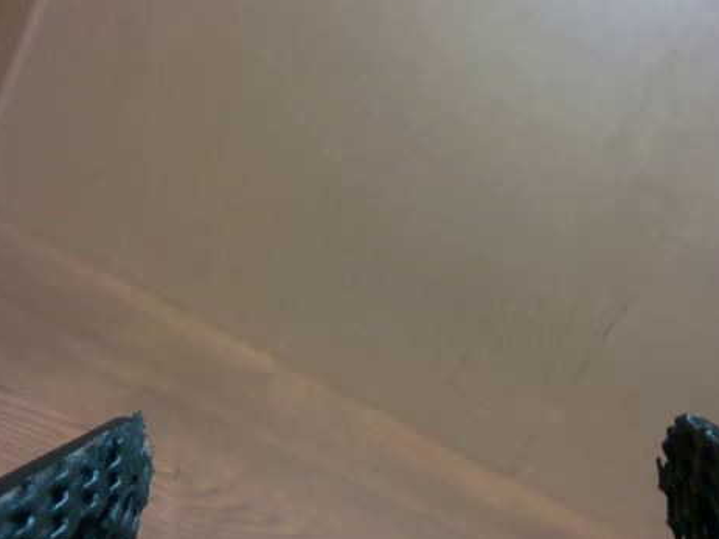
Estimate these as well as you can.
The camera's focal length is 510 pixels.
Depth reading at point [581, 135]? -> 59.4 cm
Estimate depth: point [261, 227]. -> 64.8 cm
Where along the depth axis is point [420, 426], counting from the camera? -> 69.6 cm
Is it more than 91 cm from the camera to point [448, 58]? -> no
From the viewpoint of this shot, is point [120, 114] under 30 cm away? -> no
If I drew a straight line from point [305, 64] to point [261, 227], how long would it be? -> 20.4 cm
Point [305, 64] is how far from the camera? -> 60.0 cm
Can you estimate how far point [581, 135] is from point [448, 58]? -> 18.7 cm
